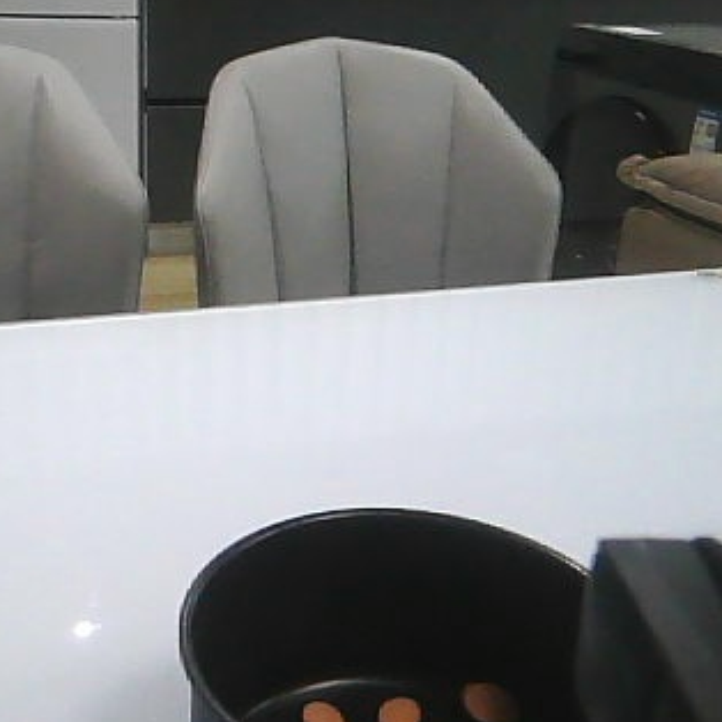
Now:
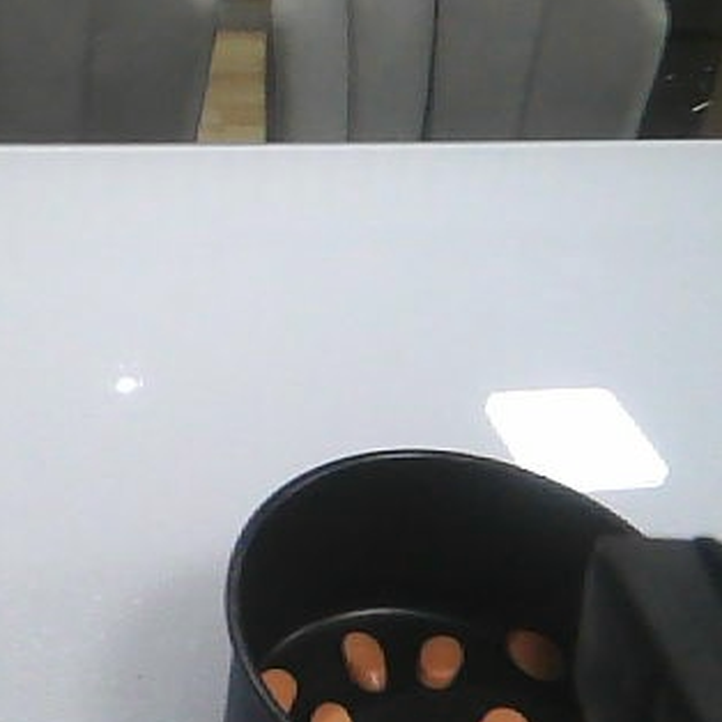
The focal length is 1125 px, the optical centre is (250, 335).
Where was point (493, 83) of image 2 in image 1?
[410, 258]
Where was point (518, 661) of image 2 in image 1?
[473, 712]
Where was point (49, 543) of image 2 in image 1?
[7, 653]
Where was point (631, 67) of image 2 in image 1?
[534, 232]
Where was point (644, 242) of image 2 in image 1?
[560, 360]
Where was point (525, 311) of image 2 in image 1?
[455, 423]
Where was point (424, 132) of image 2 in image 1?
hidden
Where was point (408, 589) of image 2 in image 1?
[363, 658]
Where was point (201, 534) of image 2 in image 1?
[158, 633]
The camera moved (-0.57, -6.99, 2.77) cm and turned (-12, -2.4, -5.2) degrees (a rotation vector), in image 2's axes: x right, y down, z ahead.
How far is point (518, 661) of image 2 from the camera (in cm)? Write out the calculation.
Same point in image 1: (473, 712)
Lens distortion: small
With the camera's turn undone = (473, 712) rotated by (12, 2.4, 5.2) degrees = (487, 486)
Disparity in y = 486 - 661 = -175 px
Pixels from centre = 486 - 335 = 151 px
Depth = (focal length * move down - pixels from centre * move ahead) / disparity = (1125 * (-6.99) - 151 * 2.77) / (-175) = (-7863.75 - 418.27) / (-175) = -8282.02 / (-175) = 47.3 cm
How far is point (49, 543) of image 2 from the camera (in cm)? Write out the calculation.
Same point in image 1: (7, 653)
Lens distortion: small
With the camera's turn undone = (7, 653) rotated by (12, 2.4, 5.2) degrees = (47, 388)
Disparity in y = 388 - 543 = -155 px
Pixels from centre = 388 - 335 = 53 px
Depth = (focal length * move down - pixels from centre * move ahead) / disparity = (1125 * (-6.99) - 53 * 2.77) / (-155) = (-7863.75 - 146.81) / (-155) = -8010.56 / (-155) = 51.7 cm
